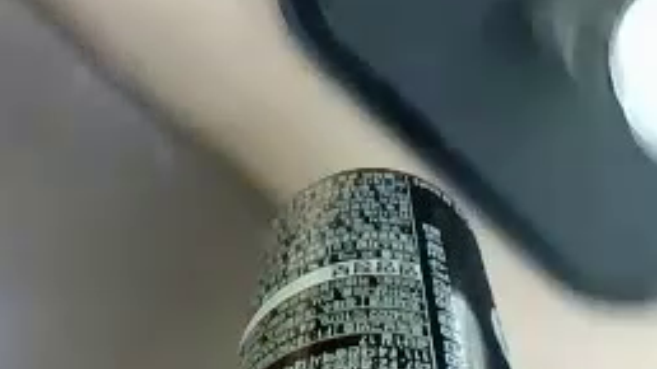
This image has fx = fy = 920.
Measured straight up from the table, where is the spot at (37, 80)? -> Its height is 0 millimeters.
